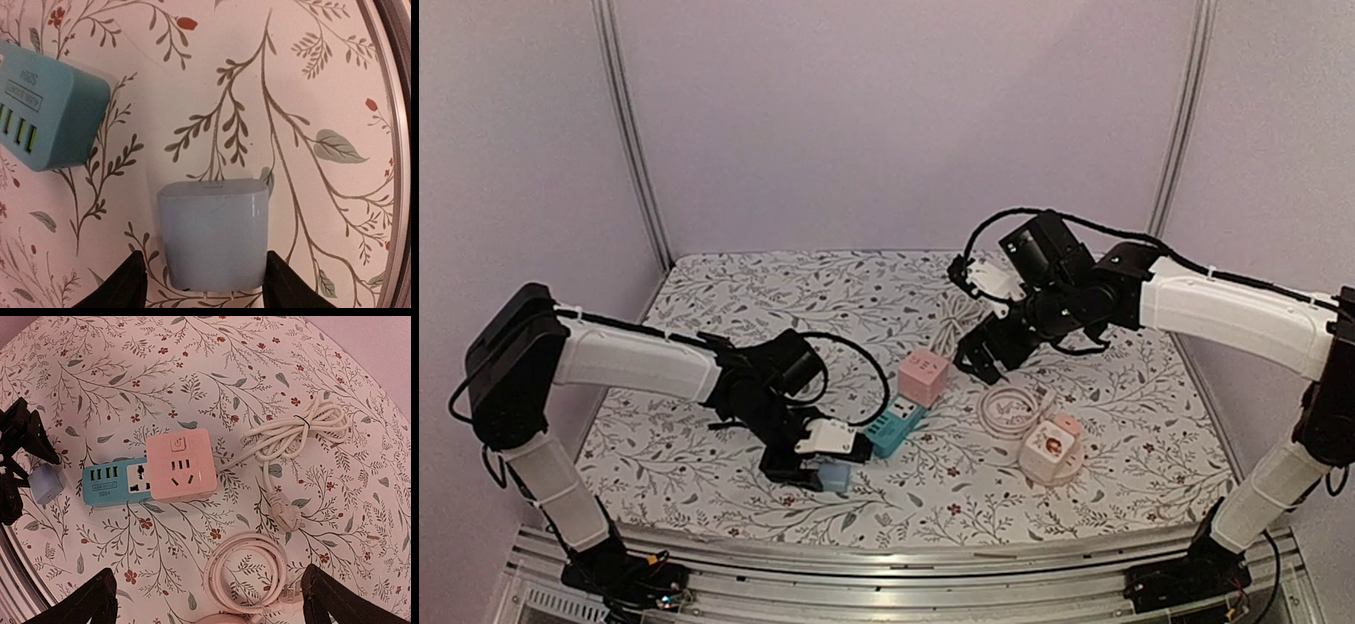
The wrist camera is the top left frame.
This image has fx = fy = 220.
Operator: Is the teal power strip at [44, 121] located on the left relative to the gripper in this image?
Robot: Yes
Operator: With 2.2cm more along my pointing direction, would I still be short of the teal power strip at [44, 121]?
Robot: No
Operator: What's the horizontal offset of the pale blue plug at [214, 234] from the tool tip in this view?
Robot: Laterally, the pale blue plug at [214, 234] lies away from the gripper tips by 0.4cm right.
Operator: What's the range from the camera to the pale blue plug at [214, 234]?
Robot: In camera coordinates, the pale blue plug at [214, 234] has a depth of 7.4cm.
